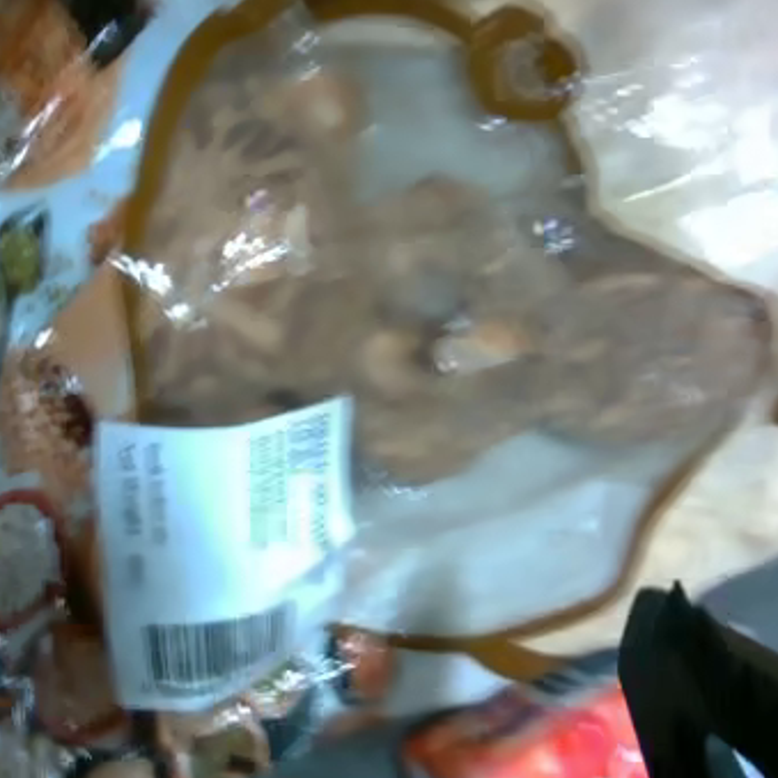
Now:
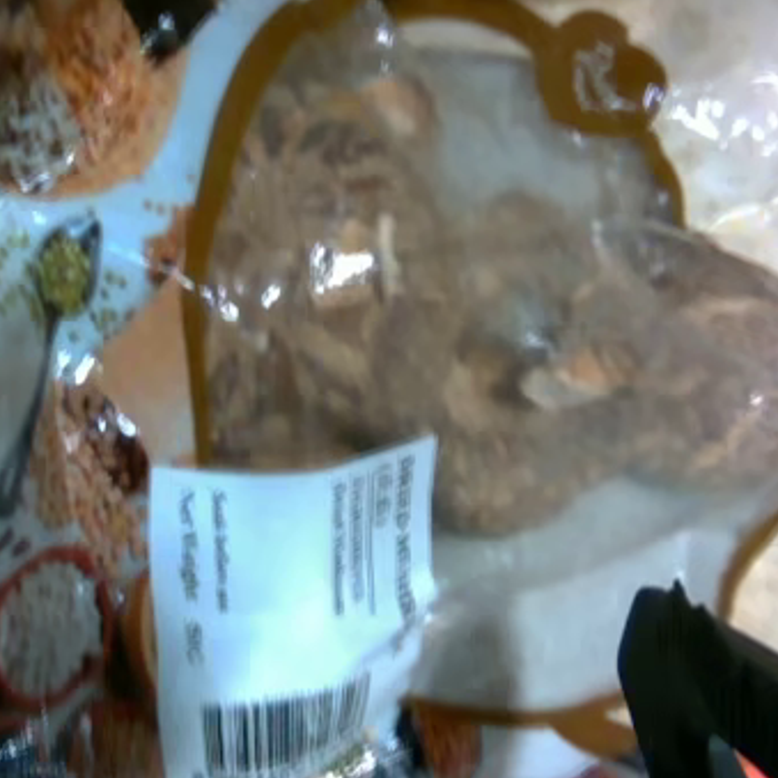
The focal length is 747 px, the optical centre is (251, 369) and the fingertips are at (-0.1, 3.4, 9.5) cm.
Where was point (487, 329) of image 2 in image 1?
[401, 301]
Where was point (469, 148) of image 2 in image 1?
[391, 132]
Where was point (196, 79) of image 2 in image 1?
[133, 82]
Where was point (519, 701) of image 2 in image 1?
[439, 628]
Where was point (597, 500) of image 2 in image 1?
[508, 453]
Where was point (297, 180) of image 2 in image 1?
[220, 173]
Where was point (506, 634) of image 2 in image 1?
[425, 569]
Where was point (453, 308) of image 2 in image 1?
[363, 285]
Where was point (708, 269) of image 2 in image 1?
[609, 247]
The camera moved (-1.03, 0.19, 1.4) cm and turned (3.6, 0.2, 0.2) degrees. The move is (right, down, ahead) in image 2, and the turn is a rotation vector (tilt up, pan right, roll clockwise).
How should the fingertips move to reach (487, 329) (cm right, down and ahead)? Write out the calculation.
Same point in image 1: (401, 301)
Lens distortion: small
Corrected for the turn = (401, 301) rotated by (-3.6, -0.2, -0.2) degrees = (398, 348)
Parallax in x = 398 − 487 = -89 px
Pixels from centre = 398 − 251 = 147 px
Depth = (focal length × move right − pixels from centre × move ahead) ÷ parallax = (747 × (-1.03) − 147 × 1.4) ÷ (-89) = (-769.41 − 205.8) ÷ (-89) = -975.21 ÷ (-89) = 11.0 cm
Right of the camera = (x − centre x) × depth ÷ focal length = (487 − 251) × 11.0 ÷ 747 = 3.5 cm
Down from the camera = (y − centre y) × depth ÷ focal length = (329 − 369) × 11.0 ÷ 747 = -0.6 cm
Offset = (right, down, depth) − fingertips = (3.5, -0.6, 11.0) − (-0.1, 3.4, 9.5) = (3.6, -4.0, 1.5) cm
Between the fingers? no
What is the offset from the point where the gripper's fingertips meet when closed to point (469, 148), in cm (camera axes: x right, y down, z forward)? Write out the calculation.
Same point in image 1: (391, 132)
Lens distortion: small
Corrected for the turn = (391, 132) rotated by (-3.6, -0.2, -0.2) degrees = (385, 182)
Parallax in x = 385 − 469 = -84 px
Pixels from centre = 385 − 251 = 134 px
Depth = (focal length × move right − pixels from centre × move ahead) ÷ parallax = (747 × (-1.03) − 134 × 1.4) ÷ (-84) = (-769.41 − 187.6) ÷ (-84) = -957.01 ÷ (-84) = 11.4 cm
Right of the camera = (x − centre x) × depth ÷ focal length = (469 − 251) × 11.4 ÷ 747 = 3.3 cm
Down from the camera = (y − centre y) × depth ÷ focal length = (148 − 369) × 11.4 ÷ 747 = -3.4 cm
Offset = (right, down, depth) − fingertips = (3.3, -3.4, 11.4) − (-0.1, 3.4, 9.5) = (3.4, -6.8, 1.9) cm
Between the fingers? no
